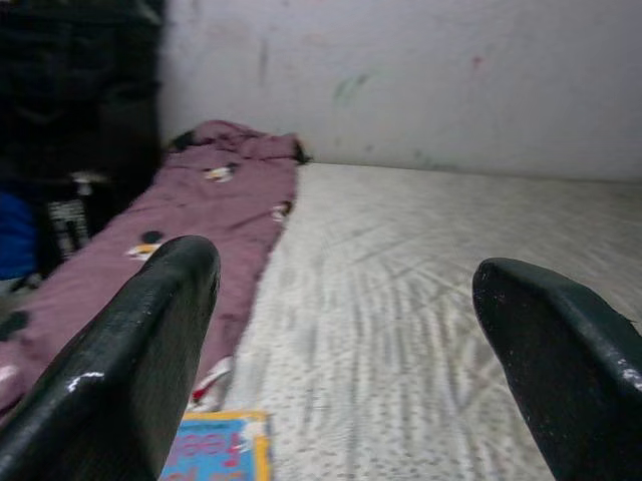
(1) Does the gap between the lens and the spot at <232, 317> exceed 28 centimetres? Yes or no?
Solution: Yes.
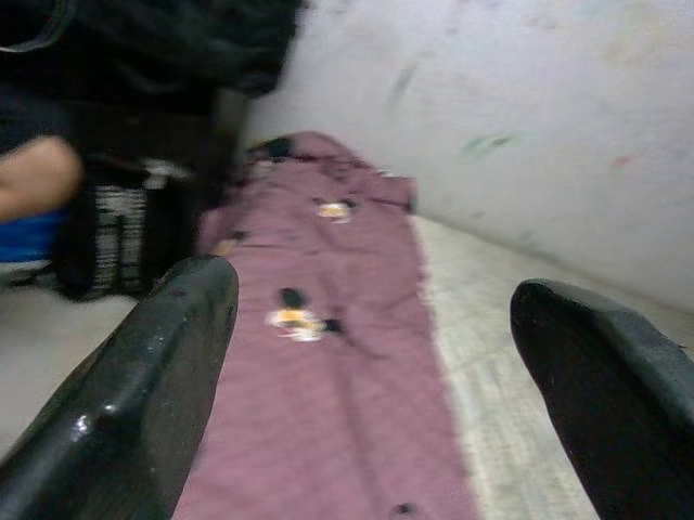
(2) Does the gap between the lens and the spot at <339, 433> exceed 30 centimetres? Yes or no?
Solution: Yes.
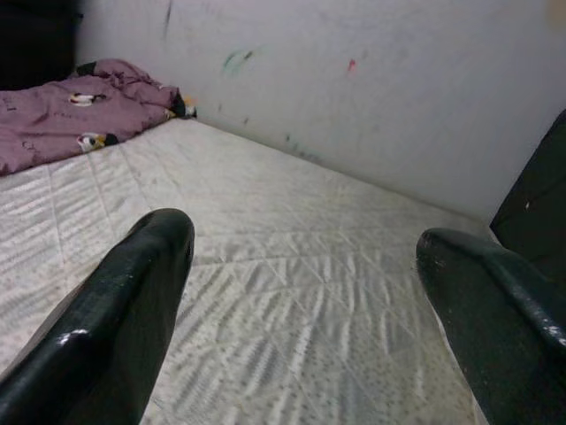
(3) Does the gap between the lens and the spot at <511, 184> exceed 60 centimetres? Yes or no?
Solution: Yes.
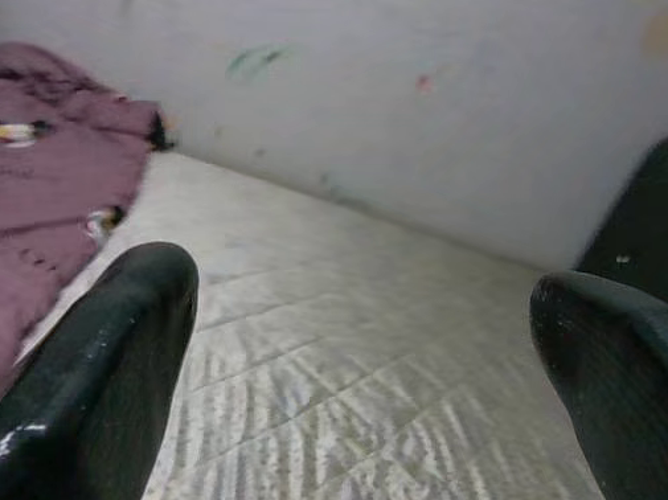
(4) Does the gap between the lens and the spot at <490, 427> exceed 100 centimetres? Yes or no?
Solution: No.
